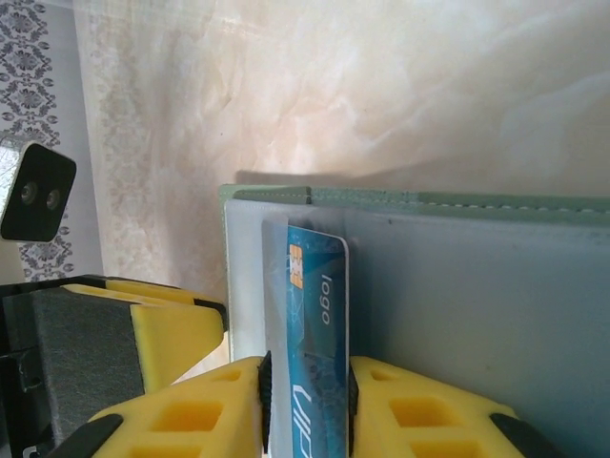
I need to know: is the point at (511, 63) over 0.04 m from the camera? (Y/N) Y.
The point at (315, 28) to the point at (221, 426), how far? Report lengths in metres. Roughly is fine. 0.11 m.
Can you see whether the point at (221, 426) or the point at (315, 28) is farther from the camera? The point at (315, 28).
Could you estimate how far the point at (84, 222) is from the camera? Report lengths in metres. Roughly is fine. 0.61 m.
